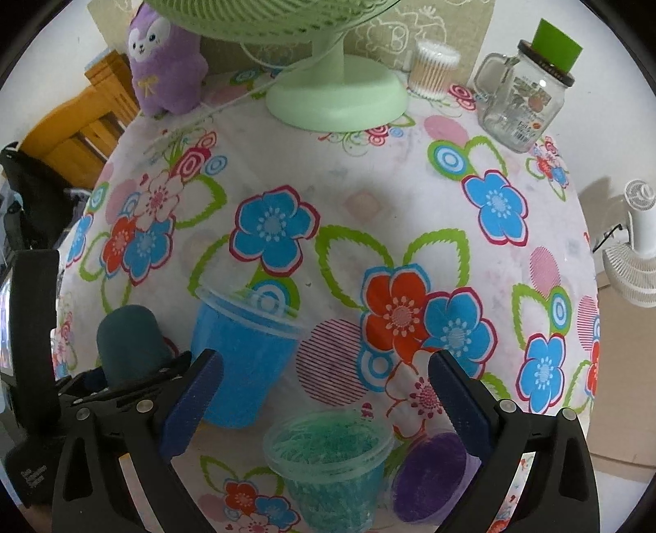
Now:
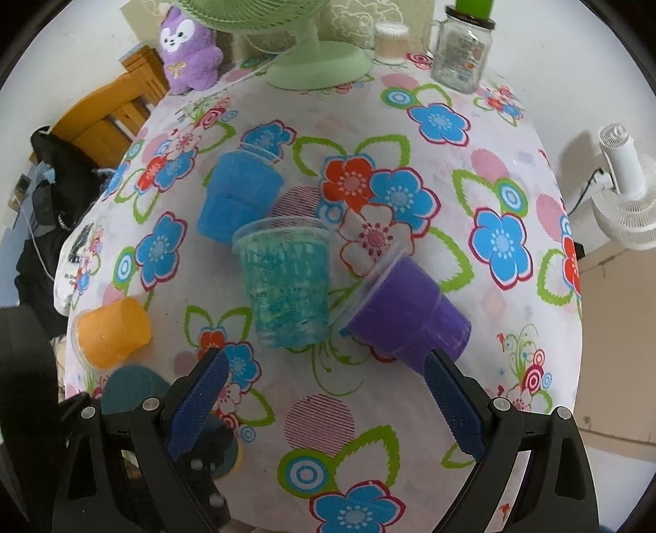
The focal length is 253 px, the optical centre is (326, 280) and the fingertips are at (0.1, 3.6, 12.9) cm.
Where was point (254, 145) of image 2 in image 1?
[257, 231]
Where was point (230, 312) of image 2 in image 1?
[257, 470]
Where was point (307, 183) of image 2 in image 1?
[342, 314]
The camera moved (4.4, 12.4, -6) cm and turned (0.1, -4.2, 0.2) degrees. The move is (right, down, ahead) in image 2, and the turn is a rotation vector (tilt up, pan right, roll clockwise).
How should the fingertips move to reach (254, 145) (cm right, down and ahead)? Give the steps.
Same point in image 1: (257, 231)
Lens distortion: too large to triangulate
Depth by eye ≈ 26.9 cm
Right of the camera ≈ -8.8 cm
Down from the camera ≈ -16.5 cm
From the fingertips = (right, down, depth) − fingertips = (-8.8, -16.5, 26.9) − (0.1, 3.6, 12.9) = (-8.9, -20.1, 14.0) cm
Between the fingers? no
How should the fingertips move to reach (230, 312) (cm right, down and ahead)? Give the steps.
Same point in image 1: (257, 470)
Lens distortion: too large to triangulate
Depth by eye ≈ 21.8 cm
Right of the camera ≈ -8.7 cm
Down from the camera ≈ 2.9 cm
From the fingertips = (right, down, depth) − fingertips = (-8.7, 2.9, 21.8) − (0.1, 3.6, 12.9) = (-8.8, -0.7, 8.9) cm
Between the fingers? no
